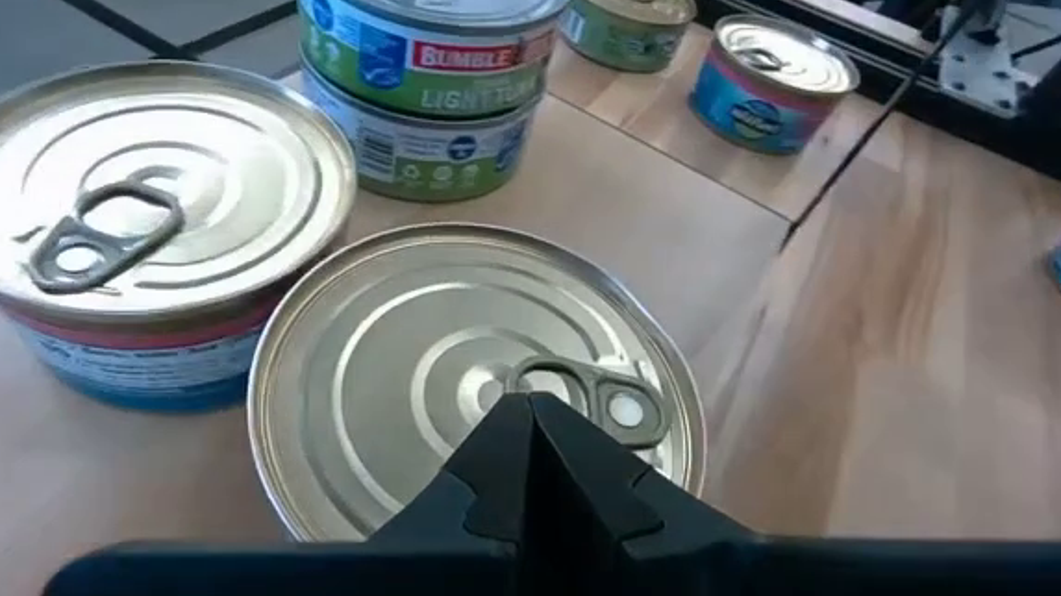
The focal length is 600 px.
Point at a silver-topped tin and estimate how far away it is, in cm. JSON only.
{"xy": [437, 350], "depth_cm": 11.9}
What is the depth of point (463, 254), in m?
0.134
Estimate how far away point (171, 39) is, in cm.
178.9
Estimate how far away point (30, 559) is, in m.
0.119
